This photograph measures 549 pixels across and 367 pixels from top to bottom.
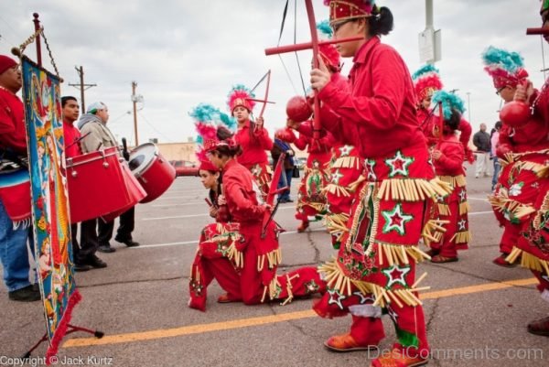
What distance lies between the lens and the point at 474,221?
655 centimetres

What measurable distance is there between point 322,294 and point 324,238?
2.33 meters

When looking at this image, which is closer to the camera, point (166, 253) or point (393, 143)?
point (393, 143)

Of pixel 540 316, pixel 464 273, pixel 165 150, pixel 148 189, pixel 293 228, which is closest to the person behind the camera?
pixel 540 316

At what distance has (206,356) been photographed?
2424 millimetres

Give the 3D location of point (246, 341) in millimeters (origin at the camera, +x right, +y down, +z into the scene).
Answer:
(-182, 1033, 2596)

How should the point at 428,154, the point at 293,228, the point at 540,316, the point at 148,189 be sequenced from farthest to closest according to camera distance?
the point at 293,228
the point at 148,189
the point at 540,316
the point at 428,154

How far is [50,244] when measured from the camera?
7.14ft

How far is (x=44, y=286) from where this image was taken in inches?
81.9

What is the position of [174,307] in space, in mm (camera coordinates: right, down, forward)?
(-826, 1026, 3279)

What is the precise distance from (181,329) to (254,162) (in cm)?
329

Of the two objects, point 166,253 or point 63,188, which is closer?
point 63,188

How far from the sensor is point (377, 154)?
2164mm

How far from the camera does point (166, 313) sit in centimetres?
316

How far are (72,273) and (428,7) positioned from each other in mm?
9929

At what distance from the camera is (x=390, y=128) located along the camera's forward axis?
2043 millimetres

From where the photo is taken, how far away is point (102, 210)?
3771 millimetres

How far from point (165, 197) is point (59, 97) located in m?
11.1

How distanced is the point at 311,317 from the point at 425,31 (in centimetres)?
850

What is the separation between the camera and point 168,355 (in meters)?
2.46

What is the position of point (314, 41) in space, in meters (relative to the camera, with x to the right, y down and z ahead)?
(0.19, -0.67, 1.88)

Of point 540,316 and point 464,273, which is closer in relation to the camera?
point 540,316

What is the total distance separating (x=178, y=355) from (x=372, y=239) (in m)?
1.39
